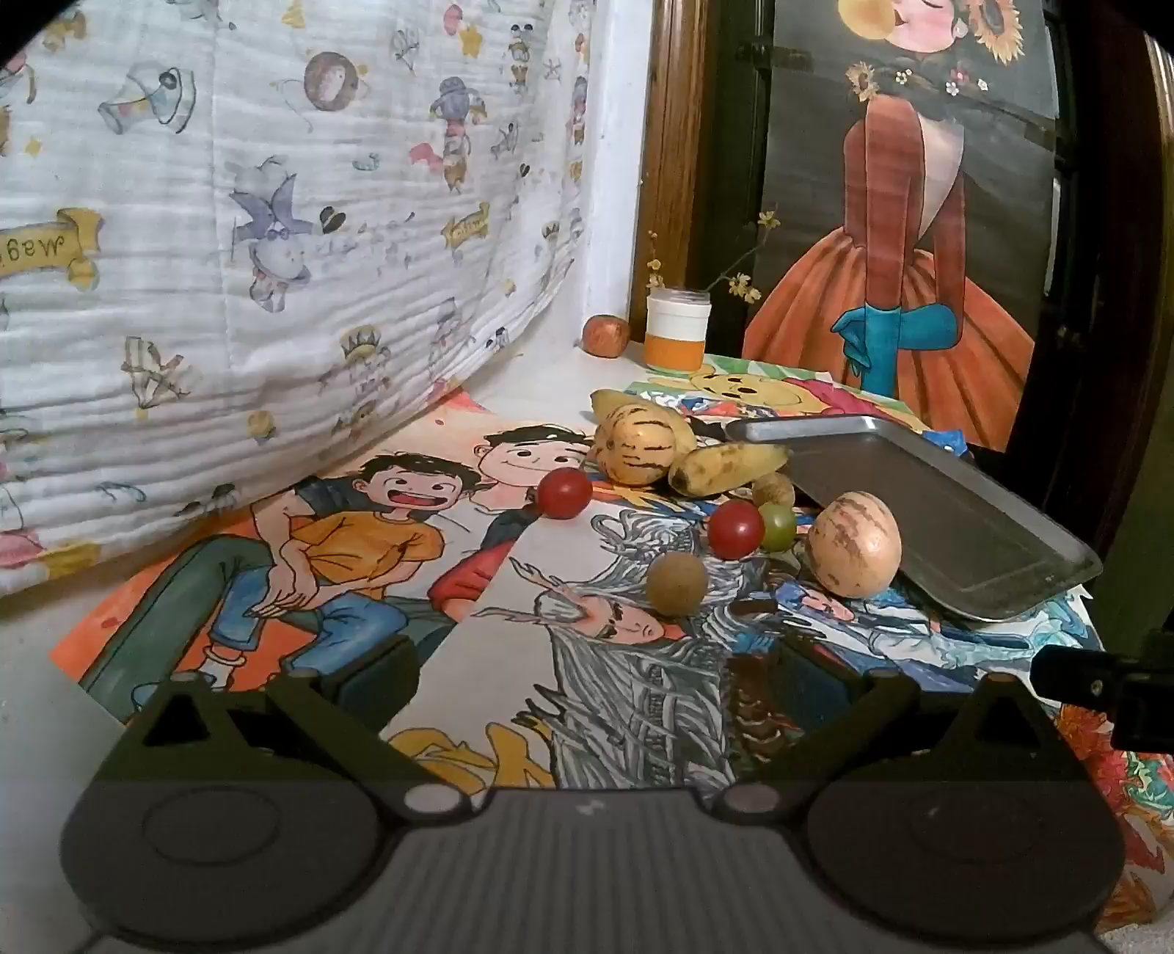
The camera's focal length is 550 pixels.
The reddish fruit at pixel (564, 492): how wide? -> 3.0 cm
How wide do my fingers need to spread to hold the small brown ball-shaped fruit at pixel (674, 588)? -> 2.6 cm
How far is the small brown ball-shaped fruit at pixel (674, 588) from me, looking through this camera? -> 22.2 cm
